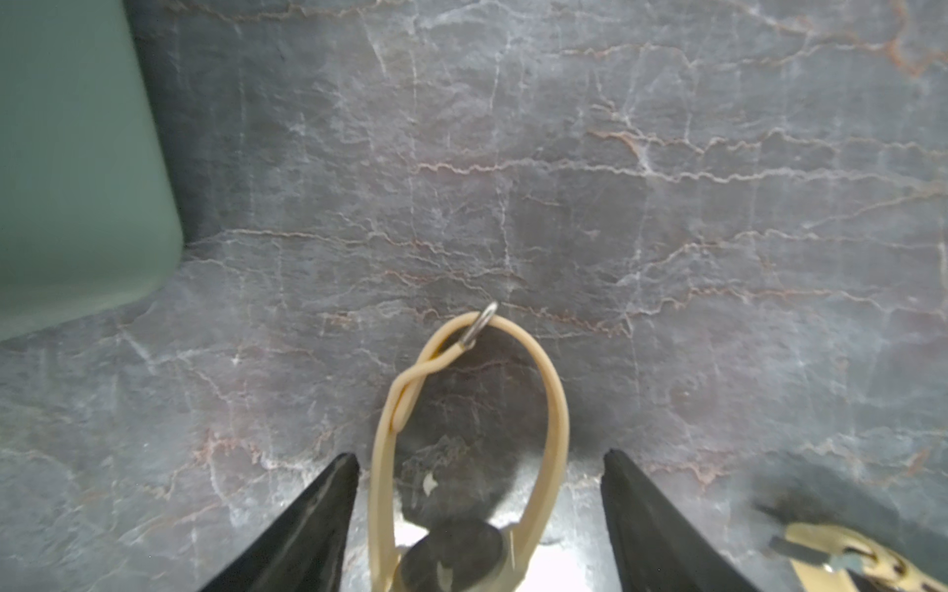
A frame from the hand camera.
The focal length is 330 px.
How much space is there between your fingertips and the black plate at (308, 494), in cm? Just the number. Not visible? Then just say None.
None
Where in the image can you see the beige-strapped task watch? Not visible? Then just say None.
(561, 425)
